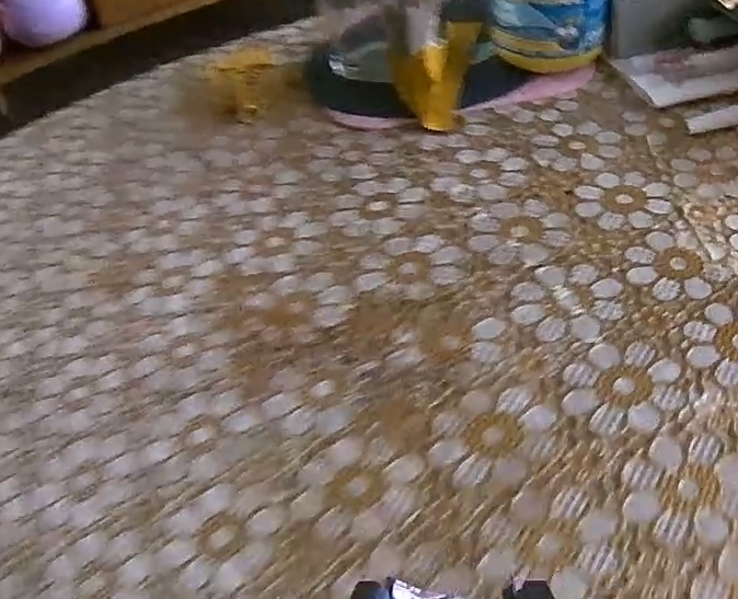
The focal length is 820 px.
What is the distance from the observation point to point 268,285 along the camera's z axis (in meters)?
0.343

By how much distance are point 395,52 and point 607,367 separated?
0.203 m

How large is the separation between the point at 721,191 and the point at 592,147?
6.5 centimetres

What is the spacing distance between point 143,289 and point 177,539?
0.134 meters

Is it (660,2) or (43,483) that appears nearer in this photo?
(43,483)

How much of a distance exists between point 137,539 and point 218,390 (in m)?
0.066

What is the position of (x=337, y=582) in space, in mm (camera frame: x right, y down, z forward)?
(-10, 85, 240)

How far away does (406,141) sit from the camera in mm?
398

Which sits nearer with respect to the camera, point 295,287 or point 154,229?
point 295,287

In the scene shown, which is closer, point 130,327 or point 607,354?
point 607,354

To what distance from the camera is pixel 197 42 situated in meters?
1.637

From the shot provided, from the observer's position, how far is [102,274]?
0.375m

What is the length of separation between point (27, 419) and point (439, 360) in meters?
0.171

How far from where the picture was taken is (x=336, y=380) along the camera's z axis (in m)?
0.298

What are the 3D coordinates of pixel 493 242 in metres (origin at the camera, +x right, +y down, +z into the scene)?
(0.050, -0.024, 0.334)

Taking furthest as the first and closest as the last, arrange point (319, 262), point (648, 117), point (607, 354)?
1. point (648, 117)
2. point (319, 262)
3. point (607, 354)

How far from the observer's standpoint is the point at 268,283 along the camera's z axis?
1.126 feet

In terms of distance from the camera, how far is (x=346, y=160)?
39.6 centimetres

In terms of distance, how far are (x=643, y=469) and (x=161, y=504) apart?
0.163 meters

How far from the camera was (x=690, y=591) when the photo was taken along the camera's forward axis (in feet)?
0.697

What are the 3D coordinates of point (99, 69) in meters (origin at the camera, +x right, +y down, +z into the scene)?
(-0.584, -0.504, 1.662)

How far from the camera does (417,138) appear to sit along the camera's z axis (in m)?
0.399

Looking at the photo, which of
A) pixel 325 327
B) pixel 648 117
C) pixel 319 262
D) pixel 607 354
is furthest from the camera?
pixel 648 117
